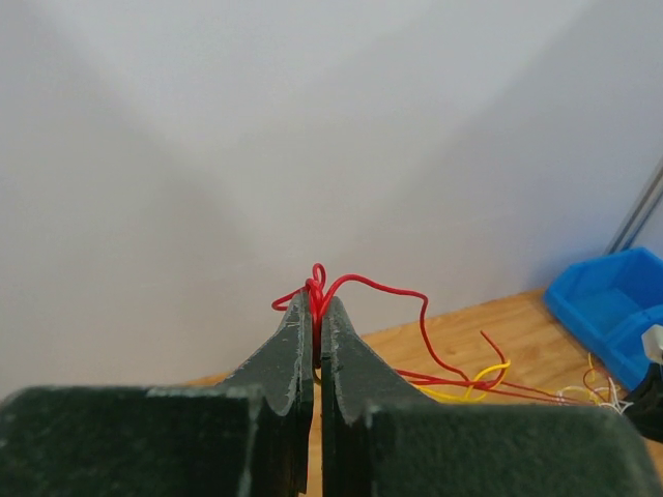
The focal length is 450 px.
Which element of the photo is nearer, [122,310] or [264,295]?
[122,310]

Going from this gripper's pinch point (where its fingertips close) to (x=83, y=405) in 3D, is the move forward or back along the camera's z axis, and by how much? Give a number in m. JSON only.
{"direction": "back", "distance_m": 0.116}

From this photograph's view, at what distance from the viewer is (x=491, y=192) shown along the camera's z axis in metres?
0.744

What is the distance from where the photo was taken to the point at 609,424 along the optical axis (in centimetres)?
3.3

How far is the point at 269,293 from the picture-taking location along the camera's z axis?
2.270ft

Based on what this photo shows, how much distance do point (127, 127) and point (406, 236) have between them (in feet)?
1.453

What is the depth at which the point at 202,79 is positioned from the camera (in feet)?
1.516

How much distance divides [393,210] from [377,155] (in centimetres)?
10.6

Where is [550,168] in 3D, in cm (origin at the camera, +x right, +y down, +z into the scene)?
(37.1, -13.6, 76.4)

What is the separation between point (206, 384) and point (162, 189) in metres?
0.380

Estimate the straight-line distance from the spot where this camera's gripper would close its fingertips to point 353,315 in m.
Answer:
0.668

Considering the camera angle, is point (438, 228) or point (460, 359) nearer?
point (438, 228)

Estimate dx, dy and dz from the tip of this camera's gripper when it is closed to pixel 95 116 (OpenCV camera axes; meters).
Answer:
(-0.232, -0.151, 0.293)

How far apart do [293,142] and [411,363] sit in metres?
0.476

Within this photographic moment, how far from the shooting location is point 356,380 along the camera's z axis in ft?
0.263

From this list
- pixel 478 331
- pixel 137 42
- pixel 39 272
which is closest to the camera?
pixel 137 42

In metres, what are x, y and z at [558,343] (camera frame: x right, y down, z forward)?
(0.446, 0.186, 0.884)

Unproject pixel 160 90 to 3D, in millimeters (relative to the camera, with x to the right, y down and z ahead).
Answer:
(-175, -161, 452)

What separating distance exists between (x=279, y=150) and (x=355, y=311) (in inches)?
14.26

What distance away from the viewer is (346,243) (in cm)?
68.8

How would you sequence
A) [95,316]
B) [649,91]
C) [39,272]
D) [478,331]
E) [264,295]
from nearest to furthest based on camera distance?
1. [39,272]
2. [95,316]
3. [264,295]
4. [649,91]
5. [478,331]

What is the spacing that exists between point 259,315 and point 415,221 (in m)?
0.291

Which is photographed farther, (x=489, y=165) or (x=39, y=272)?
(x=489, y=165)

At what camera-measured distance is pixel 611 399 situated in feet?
2.600

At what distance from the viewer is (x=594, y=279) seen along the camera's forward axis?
3.119 ft

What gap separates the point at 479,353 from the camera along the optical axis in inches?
33.42

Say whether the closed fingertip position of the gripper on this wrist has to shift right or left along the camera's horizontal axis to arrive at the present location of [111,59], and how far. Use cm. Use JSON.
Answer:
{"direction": "left", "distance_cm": 20.4}
